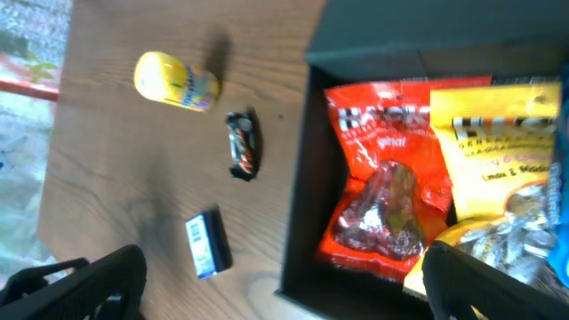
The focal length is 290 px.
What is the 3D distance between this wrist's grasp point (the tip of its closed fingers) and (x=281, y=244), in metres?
0.227

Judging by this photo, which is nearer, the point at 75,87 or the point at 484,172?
the point at 484,172

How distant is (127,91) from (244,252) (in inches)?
15.96

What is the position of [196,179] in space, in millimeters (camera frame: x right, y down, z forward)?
(-121, 29, 408)

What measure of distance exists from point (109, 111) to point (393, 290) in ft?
1.995

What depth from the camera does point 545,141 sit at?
0.531ft

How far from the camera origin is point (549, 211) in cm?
13.8

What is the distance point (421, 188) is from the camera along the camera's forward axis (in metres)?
0.211

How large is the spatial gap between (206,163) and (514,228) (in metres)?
0.333

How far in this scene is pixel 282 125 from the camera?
0.325 m

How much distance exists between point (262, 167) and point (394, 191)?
167 millimetres

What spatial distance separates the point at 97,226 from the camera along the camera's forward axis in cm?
58.8

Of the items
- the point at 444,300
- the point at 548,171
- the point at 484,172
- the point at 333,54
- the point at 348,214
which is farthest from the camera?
the point at 348,214

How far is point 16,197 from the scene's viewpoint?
2.659 ft

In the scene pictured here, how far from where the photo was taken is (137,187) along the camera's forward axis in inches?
19.74

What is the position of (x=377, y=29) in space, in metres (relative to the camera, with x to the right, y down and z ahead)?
(0.063, -0.085, 0.190)

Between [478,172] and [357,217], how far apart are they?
86 millimetres

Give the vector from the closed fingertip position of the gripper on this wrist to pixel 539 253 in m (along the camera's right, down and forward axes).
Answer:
(0.127, 0.012, 0.047)

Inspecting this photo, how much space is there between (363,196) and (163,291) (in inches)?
14.32

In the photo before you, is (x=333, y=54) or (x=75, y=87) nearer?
(x=333, y=54)

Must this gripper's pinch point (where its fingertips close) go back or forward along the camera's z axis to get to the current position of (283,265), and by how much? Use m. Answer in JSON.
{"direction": "forward", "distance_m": 0.122}

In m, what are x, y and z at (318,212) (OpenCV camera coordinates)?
(0.031, 0.046, 0.246)

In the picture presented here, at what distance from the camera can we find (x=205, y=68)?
1.353ft

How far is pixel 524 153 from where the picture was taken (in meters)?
0.163

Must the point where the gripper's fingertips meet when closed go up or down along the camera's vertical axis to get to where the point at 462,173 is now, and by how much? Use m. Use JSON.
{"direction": "up", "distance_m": 0.025}

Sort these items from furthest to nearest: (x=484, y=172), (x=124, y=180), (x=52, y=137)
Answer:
1. (x=52, y=137)
2. (x=124, y=180)
3. (x=484, y=172)

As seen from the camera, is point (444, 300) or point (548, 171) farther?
point (548, 171)
